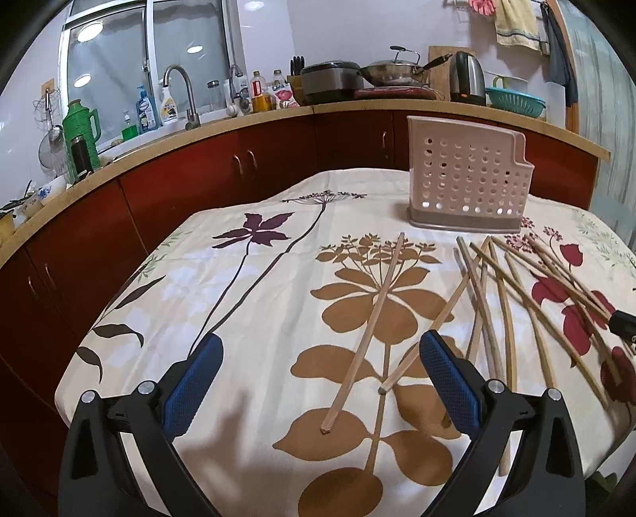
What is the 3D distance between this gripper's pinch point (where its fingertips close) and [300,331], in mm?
71

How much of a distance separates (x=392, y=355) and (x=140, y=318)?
277mm

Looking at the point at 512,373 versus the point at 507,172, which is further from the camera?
the point at 507,172

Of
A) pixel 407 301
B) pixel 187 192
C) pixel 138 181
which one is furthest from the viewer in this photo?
pixel 187 192

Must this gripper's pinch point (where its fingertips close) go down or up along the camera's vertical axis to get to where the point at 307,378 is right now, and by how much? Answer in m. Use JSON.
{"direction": "down", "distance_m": 0.044}

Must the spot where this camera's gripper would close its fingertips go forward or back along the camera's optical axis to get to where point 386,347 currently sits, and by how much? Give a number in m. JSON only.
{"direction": "forward", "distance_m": 0.043}

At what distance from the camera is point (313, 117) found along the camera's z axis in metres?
0.886

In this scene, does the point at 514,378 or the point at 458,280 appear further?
the point at 458,280

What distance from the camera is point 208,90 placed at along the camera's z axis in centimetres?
103.1

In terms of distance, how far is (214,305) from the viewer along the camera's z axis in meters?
0.236

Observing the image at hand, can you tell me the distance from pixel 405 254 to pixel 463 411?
21.7 centimetres

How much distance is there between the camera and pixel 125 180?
1.478 ft

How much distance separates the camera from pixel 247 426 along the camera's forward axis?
5.24 inches

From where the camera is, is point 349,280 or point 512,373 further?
point 349,280

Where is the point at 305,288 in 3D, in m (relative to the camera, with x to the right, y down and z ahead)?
(-0.013, 0.020, 0.241)

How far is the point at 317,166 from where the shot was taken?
1013 millimetres

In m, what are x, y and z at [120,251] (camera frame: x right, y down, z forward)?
(-0.546, -0.044, 0.503)

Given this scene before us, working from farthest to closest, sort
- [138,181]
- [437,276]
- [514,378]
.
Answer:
1. [138,181]
2. [437,276]
3. [514,378]

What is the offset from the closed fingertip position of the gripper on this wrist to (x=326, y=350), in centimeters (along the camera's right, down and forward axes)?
(0.6, 2.9, 4.8)

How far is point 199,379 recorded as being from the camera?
8.4 cm

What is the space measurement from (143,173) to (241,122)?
0.350 metres

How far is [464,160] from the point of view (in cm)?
23.6

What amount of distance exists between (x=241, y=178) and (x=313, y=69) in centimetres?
67.2

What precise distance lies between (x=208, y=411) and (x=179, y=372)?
0.096 m

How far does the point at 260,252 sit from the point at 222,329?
125 mm

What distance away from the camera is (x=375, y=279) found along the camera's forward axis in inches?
9.39

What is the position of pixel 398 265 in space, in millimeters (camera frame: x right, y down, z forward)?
(85, -3, 252)
